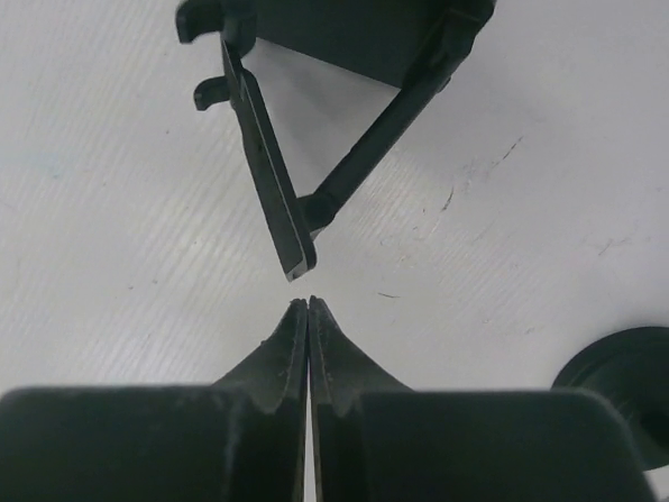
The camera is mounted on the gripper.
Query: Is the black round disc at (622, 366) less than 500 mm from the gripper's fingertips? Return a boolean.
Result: true
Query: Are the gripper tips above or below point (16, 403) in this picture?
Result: above
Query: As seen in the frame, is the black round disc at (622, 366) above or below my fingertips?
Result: below
